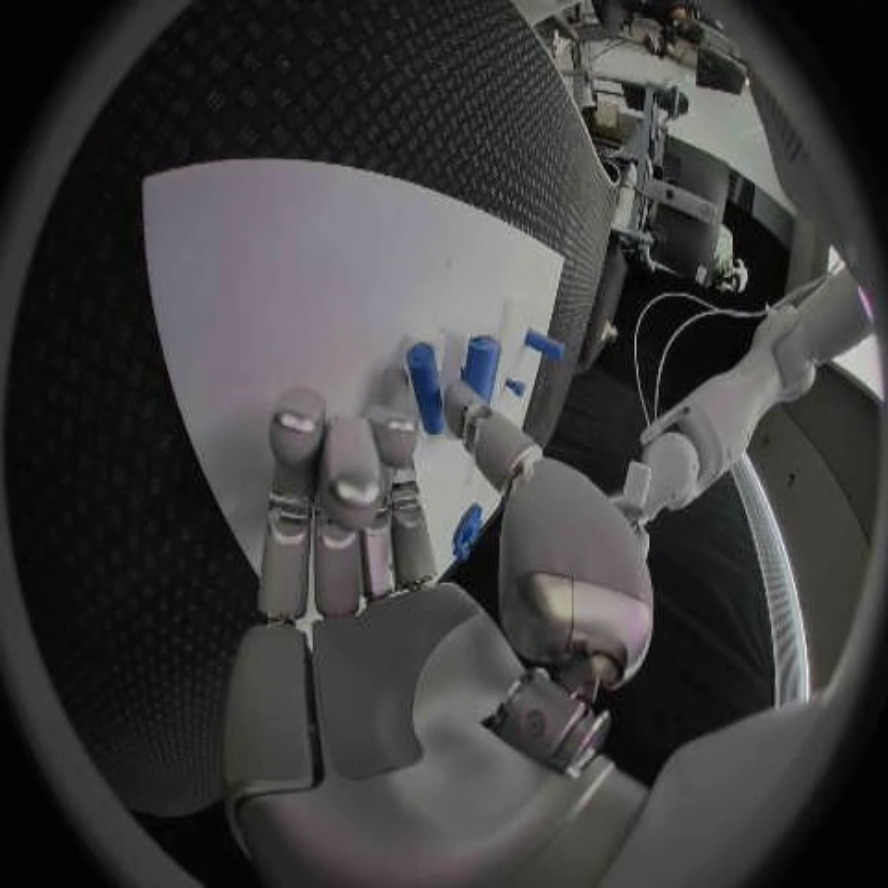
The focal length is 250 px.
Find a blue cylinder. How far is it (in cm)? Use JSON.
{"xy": [420, 359], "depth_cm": 12.6}
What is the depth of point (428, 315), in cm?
14.0
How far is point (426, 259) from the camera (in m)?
0.12
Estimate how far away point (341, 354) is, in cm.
10.8
